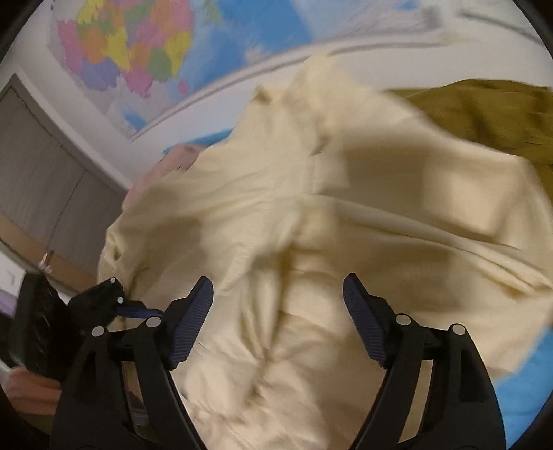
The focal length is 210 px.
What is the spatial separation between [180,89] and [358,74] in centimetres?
33.2

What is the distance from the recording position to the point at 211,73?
0.280m

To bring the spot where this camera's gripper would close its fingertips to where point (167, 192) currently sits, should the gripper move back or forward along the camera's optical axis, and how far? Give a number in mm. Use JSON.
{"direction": "forward", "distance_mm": 171}

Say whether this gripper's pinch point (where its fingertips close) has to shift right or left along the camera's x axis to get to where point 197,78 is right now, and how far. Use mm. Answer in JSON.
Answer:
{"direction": "left", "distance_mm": 147}

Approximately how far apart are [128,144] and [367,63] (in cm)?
87.4

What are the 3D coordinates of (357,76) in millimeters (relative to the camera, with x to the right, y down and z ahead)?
(98, -184, 208)

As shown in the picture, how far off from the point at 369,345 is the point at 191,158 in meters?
0.477

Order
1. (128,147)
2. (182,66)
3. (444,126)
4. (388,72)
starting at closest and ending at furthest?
1. (444,126)
2. (388,72)
3. (182,66)
4. (128,147)

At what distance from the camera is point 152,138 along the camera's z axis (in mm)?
557

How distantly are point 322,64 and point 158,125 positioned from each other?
471mm

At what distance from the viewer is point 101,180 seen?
1.059m

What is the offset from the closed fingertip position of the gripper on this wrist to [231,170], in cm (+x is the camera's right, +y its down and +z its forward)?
(-6.7, -10.9, 15.3)

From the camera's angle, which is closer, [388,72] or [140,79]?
[388,72]

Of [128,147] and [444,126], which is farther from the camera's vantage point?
[128,147]

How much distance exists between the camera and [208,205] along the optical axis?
0.277 metres

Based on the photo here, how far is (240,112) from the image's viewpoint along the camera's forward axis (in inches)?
13.80

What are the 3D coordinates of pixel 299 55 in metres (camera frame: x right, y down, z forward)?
(0.026, -0.214, 0.210)

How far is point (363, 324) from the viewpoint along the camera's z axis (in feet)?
0.258

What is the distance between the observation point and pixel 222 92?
31.5 centimetres

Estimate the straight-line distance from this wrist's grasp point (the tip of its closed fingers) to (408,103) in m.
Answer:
0.222

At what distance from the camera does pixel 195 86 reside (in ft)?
1.033

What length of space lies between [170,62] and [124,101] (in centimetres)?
28.4

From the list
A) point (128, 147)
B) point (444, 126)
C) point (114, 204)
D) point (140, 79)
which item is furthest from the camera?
point (114, 204)

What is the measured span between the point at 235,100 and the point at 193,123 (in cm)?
15.9

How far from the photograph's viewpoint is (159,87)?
333 mm

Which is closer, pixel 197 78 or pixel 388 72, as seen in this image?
pixel 388 72

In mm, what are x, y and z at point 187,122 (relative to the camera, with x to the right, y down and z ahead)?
(-214, -237, 428)
